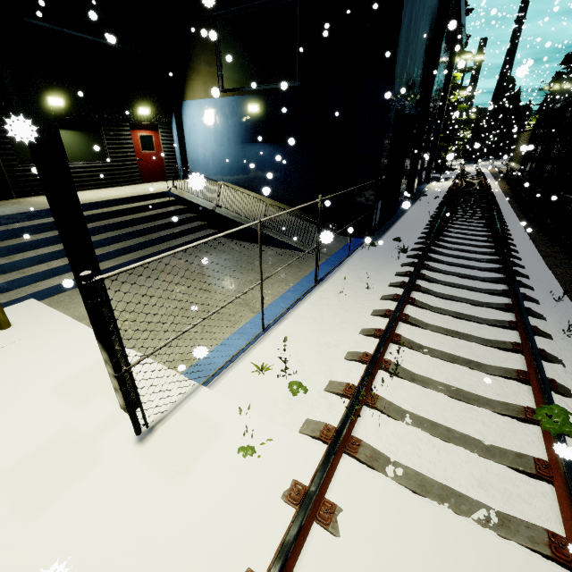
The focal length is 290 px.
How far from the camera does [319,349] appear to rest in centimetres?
494

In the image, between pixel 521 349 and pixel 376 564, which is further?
pixel 521 349

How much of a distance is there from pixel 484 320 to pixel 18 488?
718 cm

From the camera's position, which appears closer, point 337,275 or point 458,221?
point 337,275

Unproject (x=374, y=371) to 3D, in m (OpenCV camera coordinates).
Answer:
(1.30, 1.25, 4.19)

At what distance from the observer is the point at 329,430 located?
330 centimetres

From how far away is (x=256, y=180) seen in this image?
13242 mm

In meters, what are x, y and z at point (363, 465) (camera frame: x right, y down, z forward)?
(0.83, 1.92, 3.06)

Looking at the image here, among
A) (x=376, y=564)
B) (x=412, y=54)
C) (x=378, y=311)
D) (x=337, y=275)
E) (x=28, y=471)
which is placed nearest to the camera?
(x=376, y=564)

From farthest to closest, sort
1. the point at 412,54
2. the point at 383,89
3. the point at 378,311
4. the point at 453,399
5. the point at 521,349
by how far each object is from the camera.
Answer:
the point at 412,54
the point at 383,89
the point at 378,311
the point at 521,349
the point at 453,399

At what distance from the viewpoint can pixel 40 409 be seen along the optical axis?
3.62 meters

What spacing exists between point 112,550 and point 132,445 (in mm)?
968

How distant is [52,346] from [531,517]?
6.61m

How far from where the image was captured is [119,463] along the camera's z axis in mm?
3016

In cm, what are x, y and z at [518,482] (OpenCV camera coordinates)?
(237, 200, 291)

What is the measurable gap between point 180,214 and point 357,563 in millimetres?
11035

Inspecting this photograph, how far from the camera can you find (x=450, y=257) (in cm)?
878

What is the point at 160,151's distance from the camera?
45.2 ft

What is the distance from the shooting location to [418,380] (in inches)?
164

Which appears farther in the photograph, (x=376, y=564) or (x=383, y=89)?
(x=383, y=89)

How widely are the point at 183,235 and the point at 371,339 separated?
25.2 feet

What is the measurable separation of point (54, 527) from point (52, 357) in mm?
2796

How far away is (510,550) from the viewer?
2.38 meters
